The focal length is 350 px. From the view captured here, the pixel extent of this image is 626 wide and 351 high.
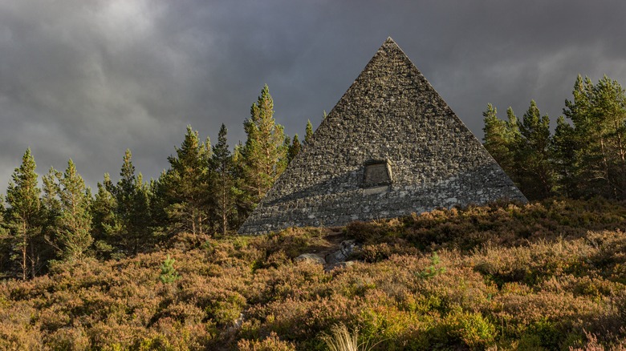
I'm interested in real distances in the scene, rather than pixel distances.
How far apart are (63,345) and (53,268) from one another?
32.2 feet

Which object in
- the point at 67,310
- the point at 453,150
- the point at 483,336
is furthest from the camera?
the point at 453,150

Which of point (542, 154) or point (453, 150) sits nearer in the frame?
point (453, 150)

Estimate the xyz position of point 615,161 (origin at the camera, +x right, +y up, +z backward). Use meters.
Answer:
(23.63, 1.10, -26.97)

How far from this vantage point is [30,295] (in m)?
12.9

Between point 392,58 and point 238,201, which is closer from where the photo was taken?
point 392,58

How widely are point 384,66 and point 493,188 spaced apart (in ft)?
34.2

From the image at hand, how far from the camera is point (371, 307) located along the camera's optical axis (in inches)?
254

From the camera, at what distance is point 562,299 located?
6039mm

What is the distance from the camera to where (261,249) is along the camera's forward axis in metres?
14.7

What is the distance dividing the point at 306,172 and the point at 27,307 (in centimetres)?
1346

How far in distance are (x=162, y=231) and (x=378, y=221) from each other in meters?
25.8

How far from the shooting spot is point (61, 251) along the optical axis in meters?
37.0

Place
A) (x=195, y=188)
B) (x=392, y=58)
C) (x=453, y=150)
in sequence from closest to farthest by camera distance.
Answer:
(x=453, y=150), (x=392, y=58), (x=195, y=188)

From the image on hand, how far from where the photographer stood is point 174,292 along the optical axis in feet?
34.1

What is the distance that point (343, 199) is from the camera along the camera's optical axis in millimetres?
18656

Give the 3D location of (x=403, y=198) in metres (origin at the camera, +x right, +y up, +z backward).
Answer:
(4.62, -1.17, -17.70)

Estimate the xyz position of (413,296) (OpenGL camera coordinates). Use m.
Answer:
(2.04, -2.45, -7.00)

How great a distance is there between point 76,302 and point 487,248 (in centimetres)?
1256

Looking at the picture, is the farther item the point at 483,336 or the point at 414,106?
the point at 414,106

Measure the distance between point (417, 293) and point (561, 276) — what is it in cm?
341

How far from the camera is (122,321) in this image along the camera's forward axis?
8.54m

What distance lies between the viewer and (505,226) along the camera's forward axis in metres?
12.6
